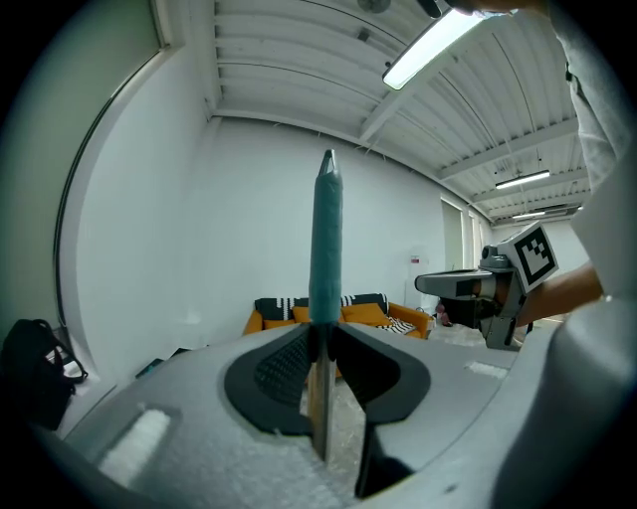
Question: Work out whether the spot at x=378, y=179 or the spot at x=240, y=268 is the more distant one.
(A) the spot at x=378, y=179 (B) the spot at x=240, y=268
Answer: A

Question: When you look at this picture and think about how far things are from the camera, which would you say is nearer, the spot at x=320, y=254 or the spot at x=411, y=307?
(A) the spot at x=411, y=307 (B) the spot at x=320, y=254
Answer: B

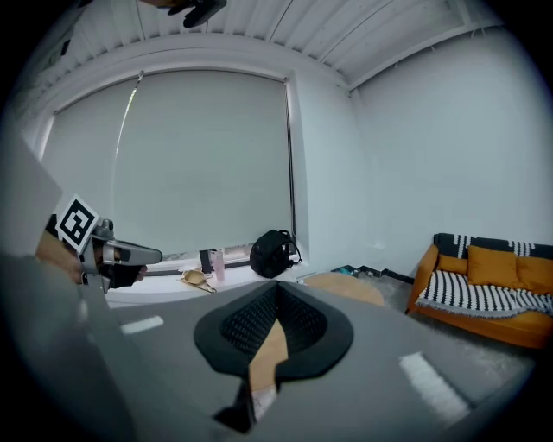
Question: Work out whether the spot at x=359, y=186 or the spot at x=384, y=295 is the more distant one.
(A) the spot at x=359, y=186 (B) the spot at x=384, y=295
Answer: A

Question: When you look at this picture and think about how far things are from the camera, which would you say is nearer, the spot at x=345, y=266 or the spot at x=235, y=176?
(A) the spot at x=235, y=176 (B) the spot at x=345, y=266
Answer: A

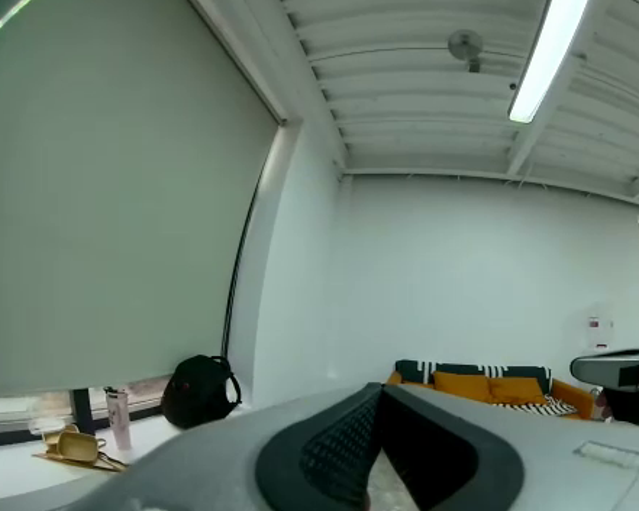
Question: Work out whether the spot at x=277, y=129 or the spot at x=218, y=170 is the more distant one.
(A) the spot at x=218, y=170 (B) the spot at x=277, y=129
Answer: B

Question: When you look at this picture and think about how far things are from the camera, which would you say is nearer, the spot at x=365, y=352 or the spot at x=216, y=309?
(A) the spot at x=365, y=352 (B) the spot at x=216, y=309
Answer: B

